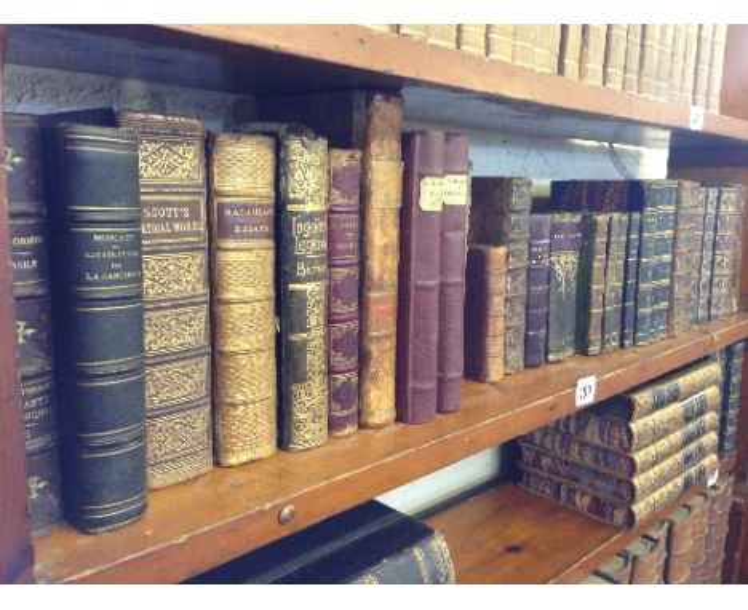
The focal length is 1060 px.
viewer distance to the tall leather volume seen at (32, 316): 20 inches.
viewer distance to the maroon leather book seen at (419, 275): 26 inches.
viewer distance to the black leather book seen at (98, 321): 20 inches.
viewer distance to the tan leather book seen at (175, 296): 21 inches.
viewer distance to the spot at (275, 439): 24 inches.
